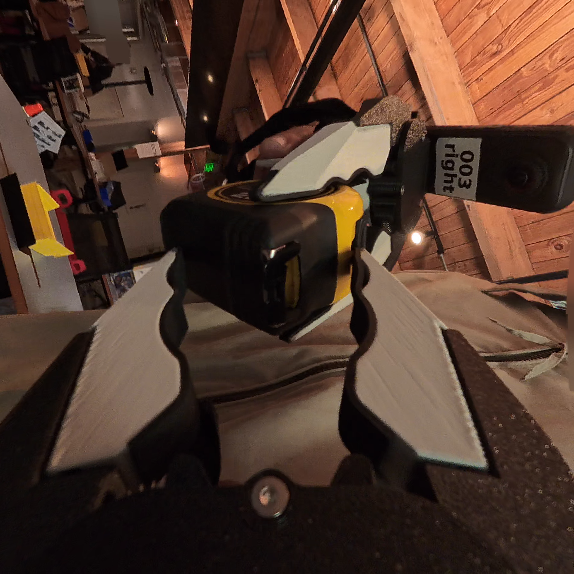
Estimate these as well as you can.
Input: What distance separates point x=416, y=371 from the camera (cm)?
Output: 7.9 centimetres, roughly.
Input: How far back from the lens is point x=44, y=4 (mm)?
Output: Approximately 3527 millimetres.
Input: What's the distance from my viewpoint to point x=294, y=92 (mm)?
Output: About 3495 millimetres from the camera.
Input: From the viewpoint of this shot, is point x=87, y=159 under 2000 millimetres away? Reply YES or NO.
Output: NO
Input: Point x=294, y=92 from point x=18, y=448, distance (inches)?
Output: approx 158.6 inches
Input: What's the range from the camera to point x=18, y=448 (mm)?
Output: Roughly 60 millimetres.
